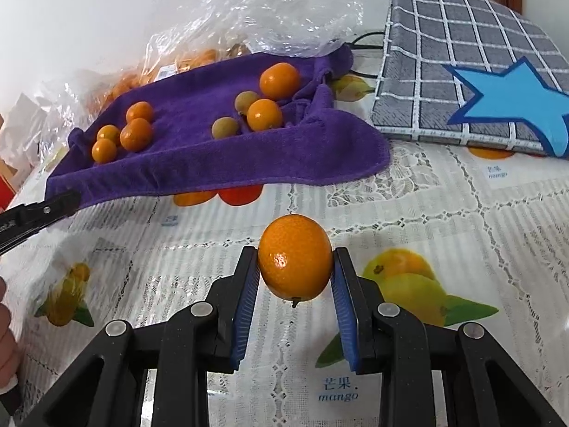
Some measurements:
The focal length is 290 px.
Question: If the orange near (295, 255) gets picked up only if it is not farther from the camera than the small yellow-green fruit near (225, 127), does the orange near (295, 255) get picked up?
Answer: yes

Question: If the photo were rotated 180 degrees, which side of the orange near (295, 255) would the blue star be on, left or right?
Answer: left

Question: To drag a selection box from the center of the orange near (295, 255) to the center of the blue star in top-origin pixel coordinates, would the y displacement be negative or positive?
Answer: negative

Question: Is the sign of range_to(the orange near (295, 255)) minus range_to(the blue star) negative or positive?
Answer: negative

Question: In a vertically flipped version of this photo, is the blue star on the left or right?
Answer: right

